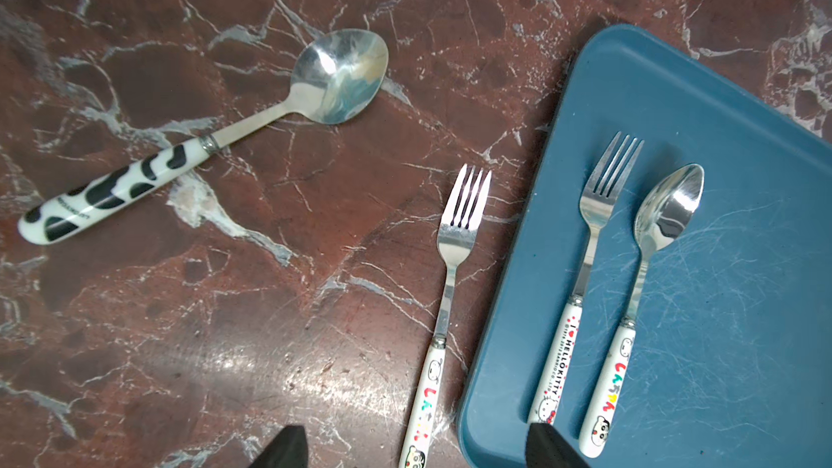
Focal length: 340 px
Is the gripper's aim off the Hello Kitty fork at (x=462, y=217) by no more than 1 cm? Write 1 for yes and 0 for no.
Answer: 0
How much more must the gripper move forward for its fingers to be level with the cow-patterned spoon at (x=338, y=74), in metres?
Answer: 0.108
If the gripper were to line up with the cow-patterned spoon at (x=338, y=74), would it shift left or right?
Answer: left
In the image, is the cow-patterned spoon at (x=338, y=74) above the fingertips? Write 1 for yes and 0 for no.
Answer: 1
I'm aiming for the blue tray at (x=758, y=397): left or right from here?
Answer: right
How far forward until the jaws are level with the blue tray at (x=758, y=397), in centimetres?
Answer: 11.8
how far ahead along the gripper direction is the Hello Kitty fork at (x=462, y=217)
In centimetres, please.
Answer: 12.2
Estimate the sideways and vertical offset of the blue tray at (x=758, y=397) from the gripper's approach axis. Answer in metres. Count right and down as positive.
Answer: 0.261, 0.123
